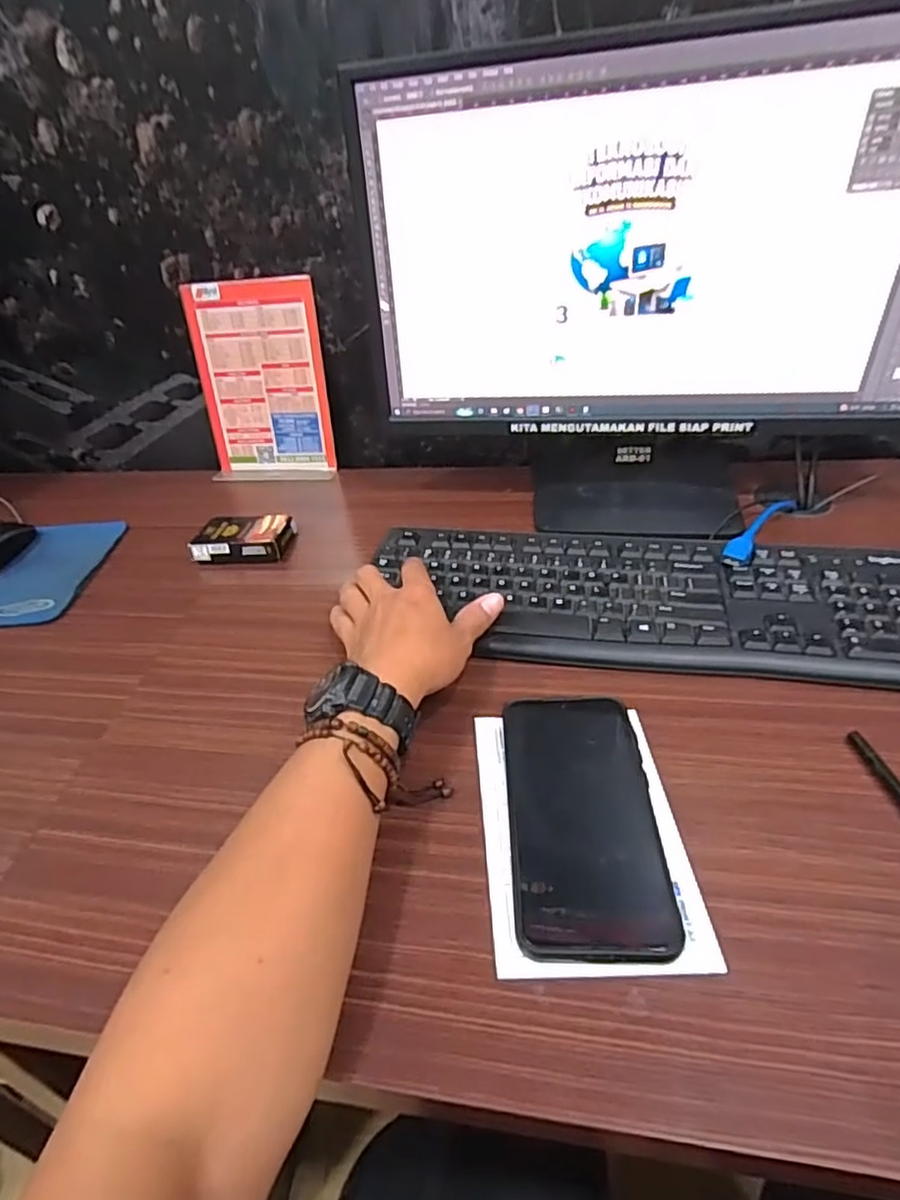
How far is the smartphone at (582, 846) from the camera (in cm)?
36.3
